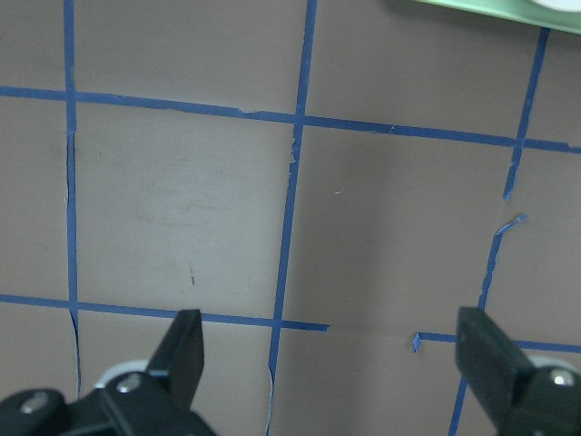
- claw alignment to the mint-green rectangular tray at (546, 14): 23 cm right; 18 cm up.
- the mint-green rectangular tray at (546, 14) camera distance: 42 cm.
